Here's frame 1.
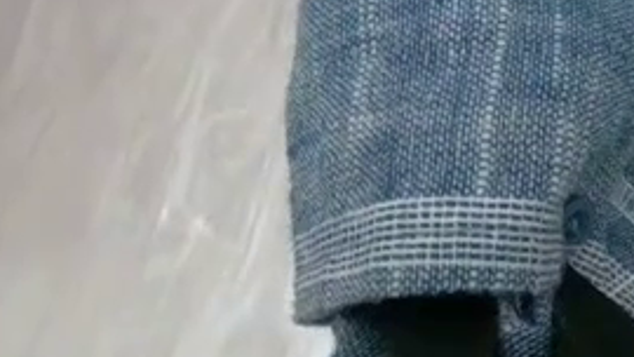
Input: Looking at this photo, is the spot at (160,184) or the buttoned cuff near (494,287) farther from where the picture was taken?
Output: The spot at (160,184) lies farther out.
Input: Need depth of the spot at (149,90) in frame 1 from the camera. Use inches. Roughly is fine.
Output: I'd estimate 10 inches.
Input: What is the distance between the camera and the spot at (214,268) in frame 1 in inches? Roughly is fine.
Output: Close to 10 inches.
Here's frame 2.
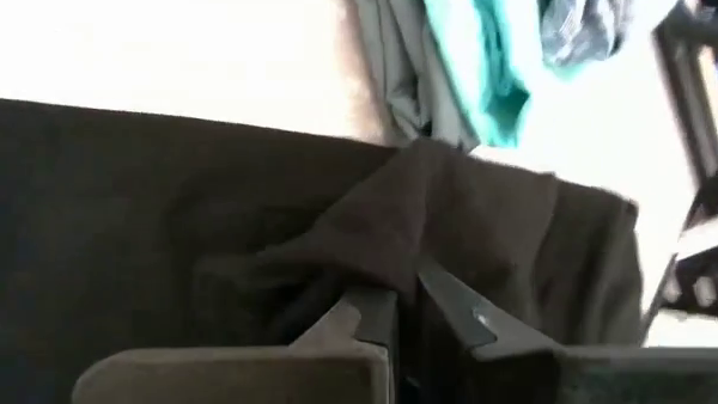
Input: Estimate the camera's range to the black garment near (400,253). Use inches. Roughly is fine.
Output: The depth is 4 inches.
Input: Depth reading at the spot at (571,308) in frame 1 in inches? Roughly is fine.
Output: Roughly 3 inches from the viewpoint.
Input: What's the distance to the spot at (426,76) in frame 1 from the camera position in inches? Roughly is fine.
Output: The spot at (426,76) in frame 1 sits about 4 inches away.
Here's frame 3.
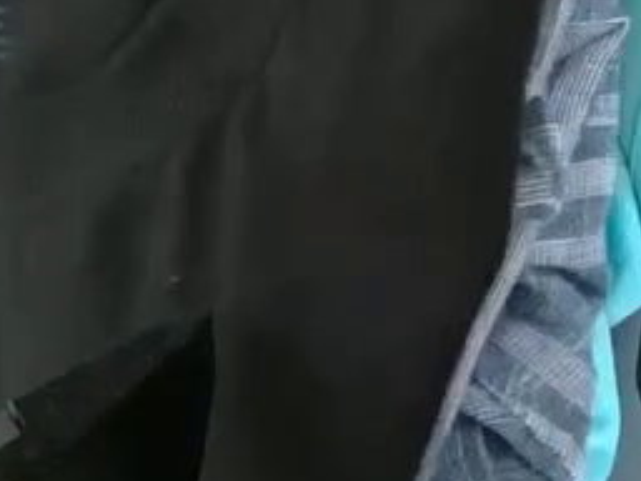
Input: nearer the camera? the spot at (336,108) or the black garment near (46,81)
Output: The spot at (336,108), it seems.
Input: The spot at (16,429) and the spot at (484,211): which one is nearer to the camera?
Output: The spot at (16,429), it seems.
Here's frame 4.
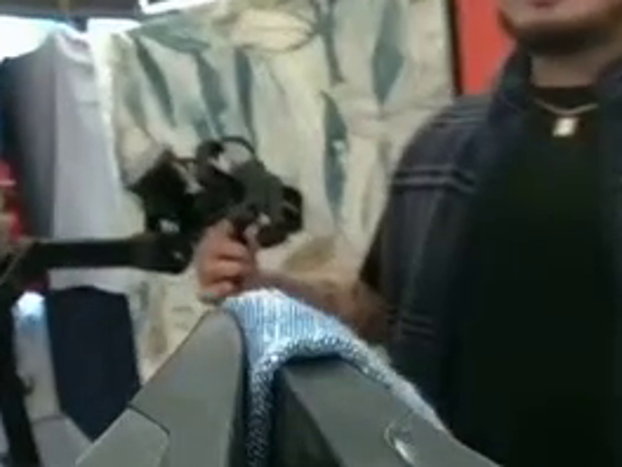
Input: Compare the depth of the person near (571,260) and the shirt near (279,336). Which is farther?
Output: Farther: the person
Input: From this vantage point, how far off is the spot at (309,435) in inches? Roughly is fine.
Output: About 3 inches from the camera.
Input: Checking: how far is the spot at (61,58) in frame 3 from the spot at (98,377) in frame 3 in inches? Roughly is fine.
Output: Estimated: 3 inches.
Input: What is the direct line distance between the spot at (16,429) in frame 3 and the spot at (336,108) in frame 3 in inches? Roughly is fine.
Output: My estimate is 2 inches.
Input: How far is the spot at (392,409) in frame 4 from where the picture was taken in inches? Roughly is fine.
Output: Depth: 3 inches.
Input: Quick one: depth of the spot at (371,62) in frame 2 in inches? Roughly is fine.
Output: Its depth is about 8 inches.
